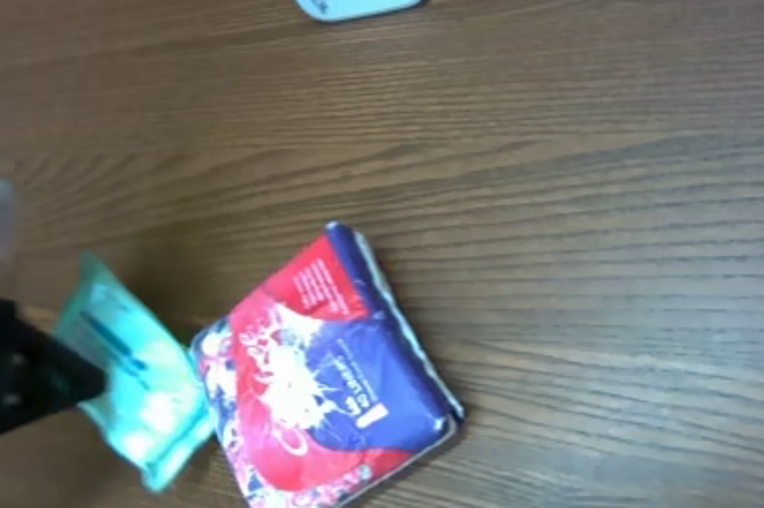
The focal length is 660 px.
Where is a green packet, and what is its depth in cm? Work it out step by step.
Location: (149, 413)
Edge pixels: (66, 305), (194, 449)
Apparent size = √((194 - 66)² + (449 - 305)²) = 193 px
Real size ≈ 12.5 cm
Depth = focal length × real size / apparent size = 660 × 12.5 / 193 = 42.7 cm
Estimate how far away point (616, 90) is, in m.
0.367
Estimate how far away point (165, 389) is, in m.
0.411
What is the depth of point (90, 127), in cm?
52.8
